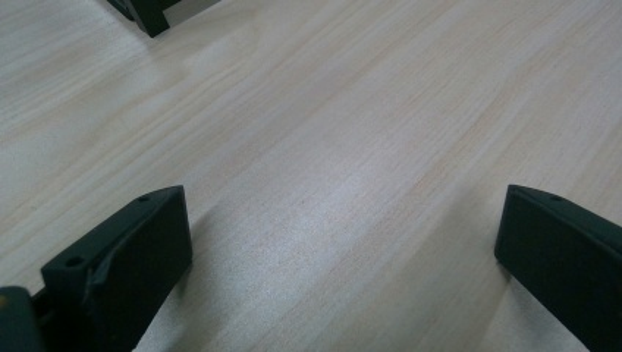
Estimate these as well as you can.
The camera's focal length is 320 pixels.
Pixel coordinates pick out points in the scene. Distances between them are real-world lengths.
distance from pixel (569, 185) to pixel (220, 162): 12.4 cm
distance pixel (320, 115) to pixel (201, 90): 5.0 cm
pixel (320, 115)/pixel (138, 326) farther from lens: pixel (320, 115)
